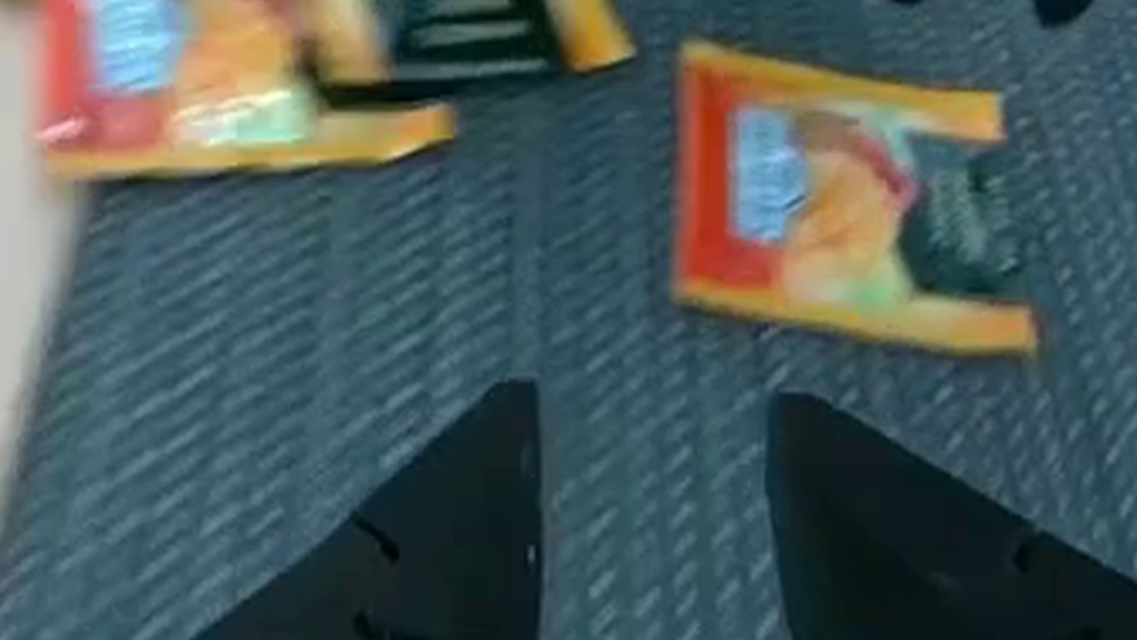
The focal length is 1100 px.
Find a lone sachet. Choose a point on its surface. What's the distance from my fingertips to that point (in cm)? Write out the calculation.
Where the fingertips would meet: pixel (673, 435), depth ≈ 11.0 cm
Lone sachet: pixel (847, 204), depth ≈ 23.4 cm
Ahead = object depth - fingertip depth = 23.4 - 11.0 = 12.4 cm
Right of the fingertips ≈ 4.9 cm
Down from the fingertips ≈ -2.7 cm
Total distance = √(ahead² + right² + down²) = √(12.4² + 4.9² + (-2.7)²) = 13.6 cm
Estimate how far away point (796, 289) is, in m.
0.22
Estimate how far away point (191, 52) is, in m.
0.21
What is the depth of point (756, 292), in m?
0.22
